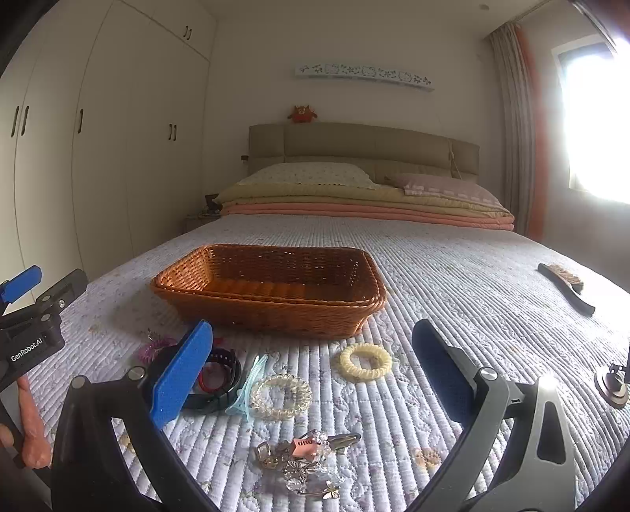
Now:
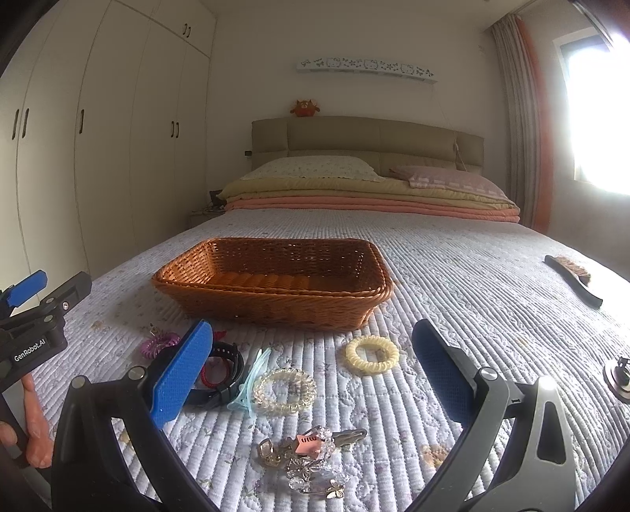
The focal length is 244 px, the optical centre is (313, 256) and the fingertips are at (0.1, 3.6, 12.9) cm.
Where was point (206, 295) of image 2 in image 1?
[203, 302]
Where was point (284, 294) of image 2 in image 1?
[280, 302]
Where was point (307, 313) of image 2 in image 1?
[302, 321]
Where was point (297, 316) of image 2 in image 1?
[292, 324]
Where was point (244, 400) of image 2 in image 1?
[242, 405]
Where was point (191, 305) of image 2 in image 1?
[188, 311]
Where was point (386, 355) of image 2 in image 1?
[379, 362]
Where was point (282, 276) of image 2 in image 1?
[278, 284]
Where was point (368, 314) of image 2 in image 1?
[362, 322]
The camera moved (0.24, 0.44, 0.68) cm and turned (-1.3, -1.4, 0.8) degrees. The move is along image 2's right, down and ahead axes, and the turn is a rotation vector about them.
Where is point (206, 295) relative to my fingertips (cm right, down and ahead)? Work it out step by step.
Match in image 1: (203, 302)
Lens distortion: small
Corrected for the turn = (203, 302) rotated by (1.3, 1.4, -0.8) degrees = (211, 297)
Shift in x = 211 - 206 = 5 px, too small to triangulate
Depth by eye ≈ 23.5 cm
Right of the camera ≈ -11.3 cm
Down from the camera ≈ 4.1 cm
From the fingertips = (right, down, depth) - fingertips = (-11.3, 4.1, 23.5) - (0.1, 3.6, 12.9) = (-11.4, 0.5, 10.6) cm
Between the fingers? no
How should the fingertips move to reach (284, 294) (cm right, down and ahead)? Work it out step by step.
Match in image 1: (280, 302)
Lens distortion: small
Corrected for the turn = (280, 302) rotated by (1.3, 1.4, -0.8) degrees = (287, 297)
Shift in x = 287 - 284 = 3 px, too small to triangulate
Depth by eye ≈ 22.6 cm
Right of the camera = (x - centre x) × depth / focal length = (284 - 313) × 22.6 / 244 = -2.7 cm
Down from the camera = (y - centre y) × depth / focal length = (294 - 256) × 22.6 / 244 = 3.5 cm
From the fingertips = (right, down, depth) - fingertips = (-2.7, 3.5, 22.6) - (0.1, 3.6, 12.9) = (-2.8, -0.1, 9.7) cm
Between the fingers? no
